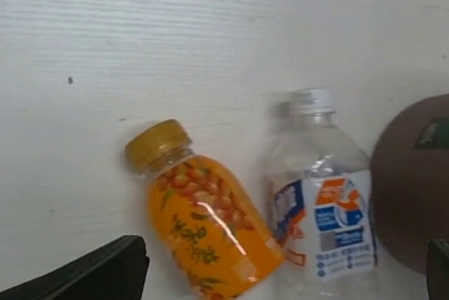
Question: how long is the thing, the bottle @ (205, 220)
No need to be exact. Write numbers in words.
Answer: Eleven centimetres

Question: How wide is the bottle @ (205, 220) where the fingers would close on it? No need to be exact. Write numbers in words.
Answer: Six centimetres

